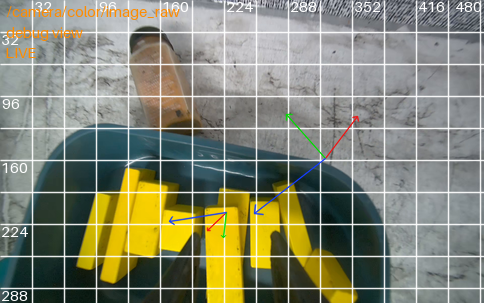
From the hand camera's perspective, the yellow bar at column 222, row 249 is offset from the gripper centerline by 1.5 inches down.
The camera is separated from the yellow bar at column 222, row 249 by 5.2 inches.
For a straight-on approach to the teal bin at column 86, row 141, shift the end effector 4.7 inches left and 1.2 inches up.
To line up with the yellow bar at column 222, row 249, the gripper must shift left.
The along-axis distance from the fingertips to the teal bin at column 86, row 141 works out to 2.3 inches.
